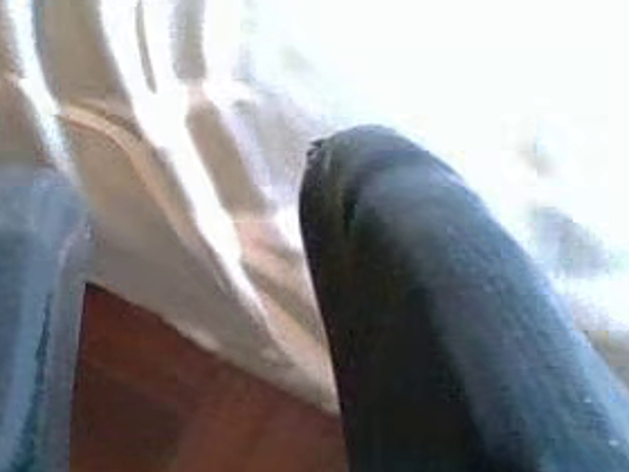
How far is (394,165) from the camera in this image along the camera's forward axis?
0.087 meters

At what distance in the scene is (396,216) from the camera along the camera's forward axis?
79mm

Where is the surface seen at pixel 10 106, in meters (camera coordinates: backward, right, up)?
(-0.260, -0.091, 0.039)

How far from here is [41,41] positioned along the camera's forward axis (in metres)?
0.253

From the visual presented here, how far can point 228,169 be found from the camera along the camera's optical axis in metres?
0.252

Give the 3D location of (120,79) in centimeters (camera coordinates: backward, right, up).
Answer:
(-25.2, -5.5, 4.4)

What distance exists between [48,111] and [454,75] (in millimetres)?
116

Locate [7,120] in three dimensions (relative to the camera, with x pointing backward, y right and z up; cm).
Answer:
(-26.3, -9.2, 3.5)

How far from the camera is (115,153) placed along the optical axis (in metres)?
0.258

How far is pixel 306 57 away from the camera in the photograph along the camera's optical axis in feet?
0.826

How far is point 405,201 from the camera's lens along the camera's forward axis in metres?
0.080

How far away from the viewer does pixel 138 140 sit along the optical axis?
25.4 centimetres

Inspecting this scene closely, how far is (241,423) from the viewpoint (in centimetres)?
70.0
